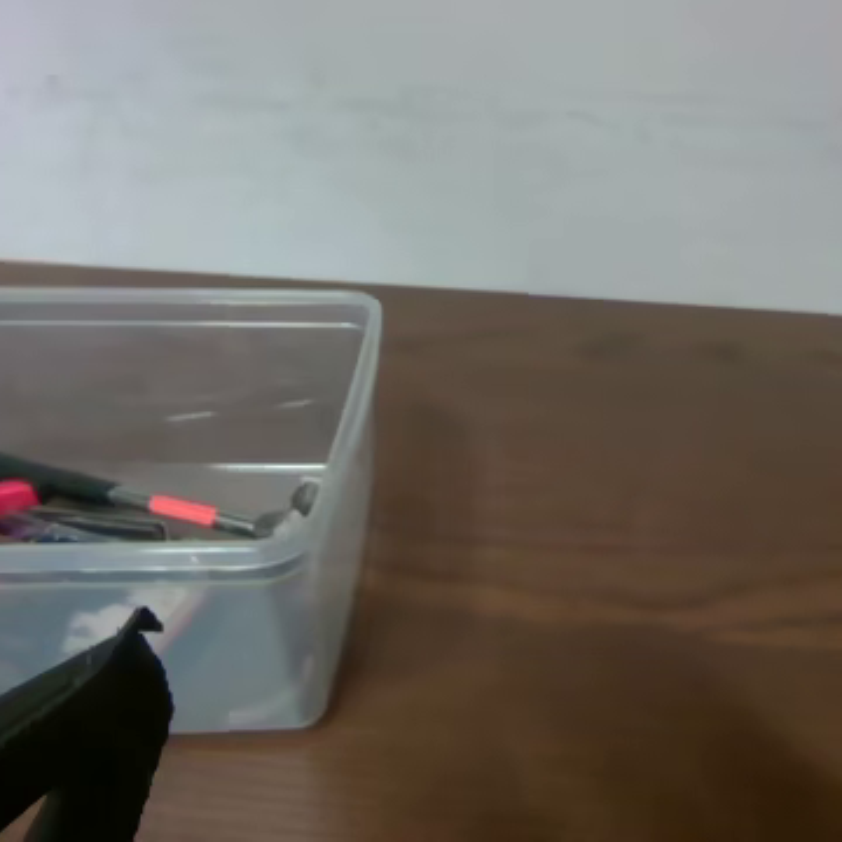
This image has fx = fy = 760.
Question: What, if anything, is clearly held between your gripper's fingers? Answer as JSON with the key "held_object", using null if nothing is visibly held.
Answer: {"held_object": null}

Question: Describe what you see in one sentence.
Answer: A clear plastic container holding several pen-like items and brushes sits on a brown wooden surface in front of a pale wall, with a dark gripper part at the lower left.

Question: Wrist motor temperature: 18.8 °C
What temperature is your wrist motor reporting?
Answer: 18.8 °C

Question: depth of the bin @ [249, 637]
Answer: It's roughly 23.7 centimetres from the lens.

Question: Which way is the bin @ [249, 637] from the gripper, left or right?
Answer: Going by the photo, left.

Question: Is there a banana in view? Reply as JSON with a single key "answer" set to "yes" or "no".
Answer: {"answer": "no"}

